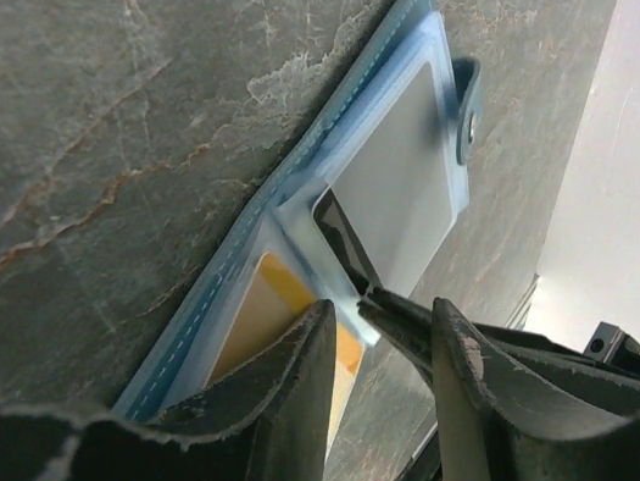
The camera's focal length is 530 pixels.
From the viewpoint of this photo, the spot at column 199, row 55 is 3.8 inches away.
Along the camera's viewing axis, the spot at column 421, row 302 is 9.9 inches out.
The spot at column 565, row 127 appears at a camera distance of 18.2 inches.
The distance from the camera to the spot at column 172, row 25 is 3.6 inches.
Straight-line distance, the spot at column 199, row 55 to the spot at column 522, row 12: 8.0 inches.
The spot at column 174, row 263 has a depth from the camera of 4.3 inches.
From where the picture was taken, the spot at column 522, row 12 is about 9.6 inches away.
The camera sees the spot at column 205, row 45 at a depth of 3.8 inches.
